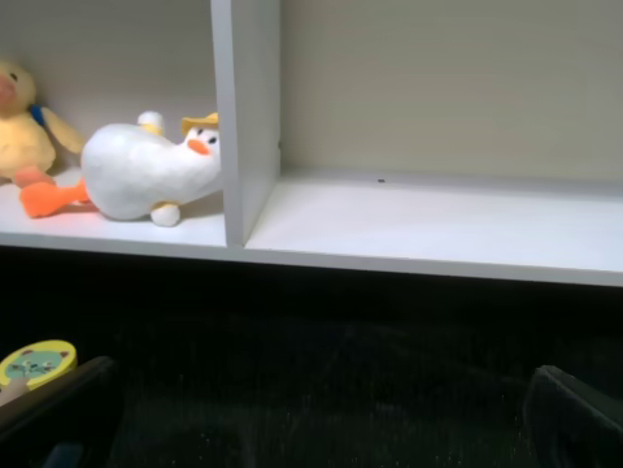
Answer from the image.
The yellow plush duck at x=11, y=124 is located 0.423 m from the end effector's fingertips.
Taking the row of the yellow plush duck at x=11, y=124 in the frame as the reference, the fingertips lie below it.
